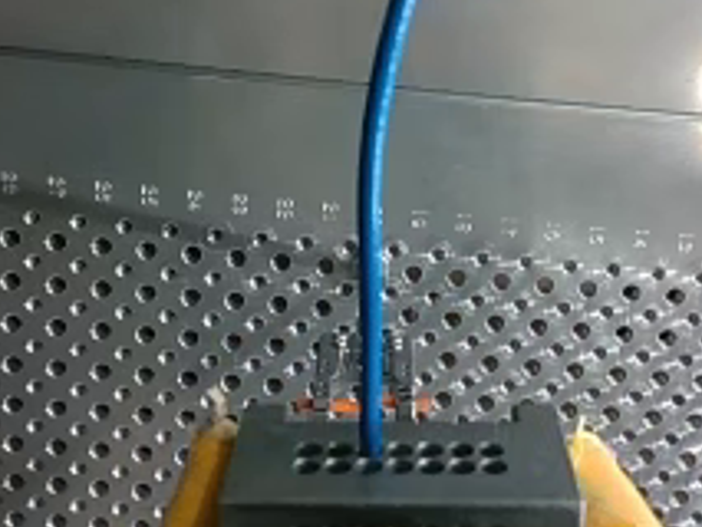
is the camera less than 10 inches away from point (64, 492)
No.
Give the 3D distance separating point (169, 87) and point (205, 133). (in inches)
Approx. 0.9 inches.
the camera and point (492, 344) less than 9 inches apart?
No.
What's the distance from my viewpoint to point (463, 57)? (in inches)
Approx. 16.7 inches.
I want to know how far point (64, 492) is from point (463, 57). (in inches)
Approx. 10.9 inches.
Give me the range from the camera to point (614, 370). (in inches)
Approx. 18.2 inches.
